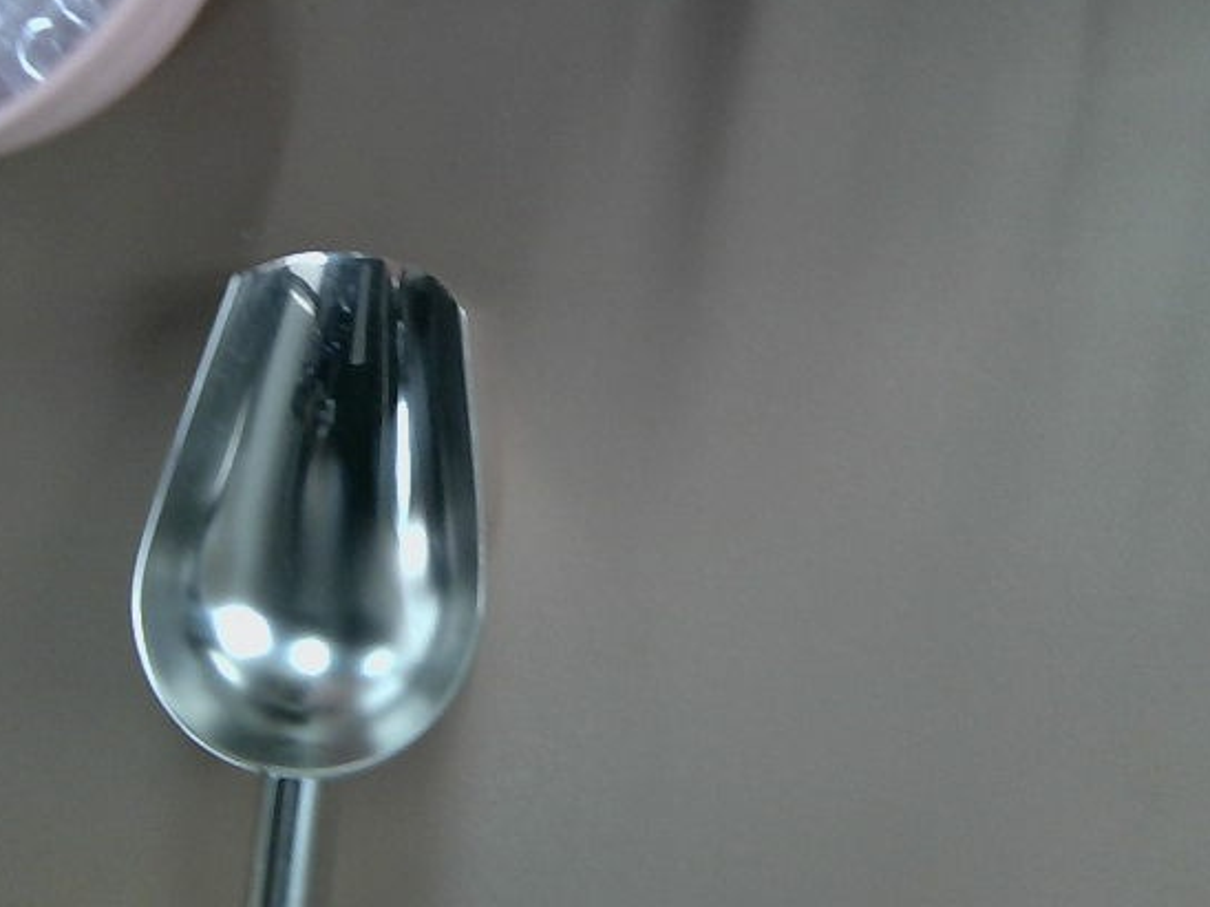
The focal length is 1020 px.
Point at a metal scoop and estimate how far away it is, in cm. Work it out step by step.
Position in the image: (319, 513)
Opposite edges: (133, 579), (482, 579)
Apparent size = 482 - 133 = 349 px
Actual size ~ 9.7 cm
Depth = focal length * actual size / apparent size = 1020 * 9.7 / 349 = 28.3 cm
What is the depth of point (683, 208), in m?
0.309
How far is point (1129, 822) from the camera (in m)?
0.317
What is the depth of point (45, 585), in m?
0.321
